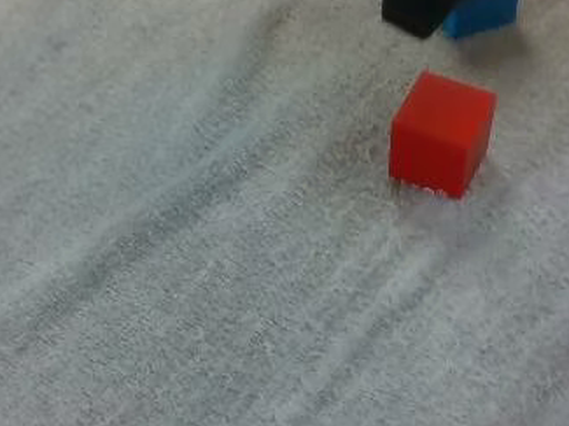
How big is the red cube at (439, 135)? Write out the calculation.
Actual size ≈ 5.2 cm
Opposite edges: (422, 188), (457, 82)
Size in the image = √((457 − 422)² + (188 − 82)²) = 112 px
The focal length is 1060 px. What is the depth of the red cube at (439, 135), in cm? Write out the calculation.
Distance = focal length × actual size / size in the image = 1060 × 5.2 / 112 = 49.2 cm
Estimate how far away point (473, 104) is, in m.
0.49
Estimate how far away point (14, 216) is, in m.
0.50
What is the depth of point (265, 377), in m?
0.45
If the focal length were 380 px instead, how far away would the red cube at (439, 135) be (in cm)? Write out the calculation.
Distance = focal length × actual size / size in the image = 380 × 5.2 / 112 = 17.6 cm
